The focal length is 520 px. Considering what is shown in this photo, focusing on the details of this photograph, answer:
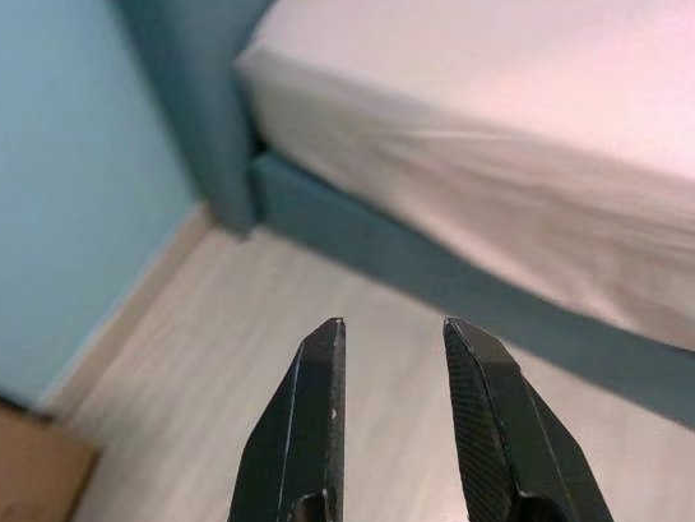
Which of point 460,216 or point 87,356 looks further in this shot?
point 87,356

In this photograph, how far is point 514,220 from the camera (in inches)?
23.35

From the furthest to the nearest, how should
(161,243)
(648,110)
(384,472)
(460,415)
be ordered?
(161,243) > (384,472) > (648,110) > (460,415)

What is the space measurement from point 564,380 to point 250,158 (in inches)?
23.23

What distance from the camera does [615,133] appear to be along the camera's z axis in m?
0.483

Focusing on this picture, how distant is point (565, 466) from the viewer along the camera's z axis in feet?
0.230

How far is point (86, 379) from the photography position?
0.792m

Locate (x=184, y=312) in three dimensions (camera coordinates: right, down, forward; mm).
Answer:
(-258, 81, 823)

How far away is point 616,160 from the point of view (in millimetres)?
491

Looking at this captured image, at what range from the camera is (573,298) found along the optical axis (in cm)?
63.3

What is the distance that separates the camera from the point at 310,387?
0.273ft

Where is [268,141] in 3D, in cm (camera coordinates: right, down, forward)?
(-11.2, -16.9, 73.9)

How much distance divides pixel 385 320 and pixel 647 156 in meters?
0.446

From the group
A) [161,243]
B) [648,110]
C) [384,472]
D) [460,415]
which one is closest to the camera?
[460,415]

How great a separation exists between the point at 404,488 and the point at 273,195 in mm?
468

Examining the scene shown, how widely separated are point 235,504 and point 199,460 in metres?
0.773

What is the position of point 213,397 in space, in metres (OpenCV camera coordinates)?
(-0.202, 0.206, 0.785)

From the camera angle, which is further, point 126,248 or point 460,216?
point 126,248

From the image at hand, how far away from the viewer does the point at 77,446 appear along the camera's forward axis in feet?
2.460

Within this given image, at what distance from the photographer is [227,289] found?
83.5cm

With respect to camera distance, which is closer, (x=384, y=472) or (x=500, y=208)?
(x=500, y=208)

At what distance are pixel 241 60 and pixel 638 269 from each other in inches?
20.06

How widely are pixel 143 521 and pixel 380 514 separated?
0.346 metres
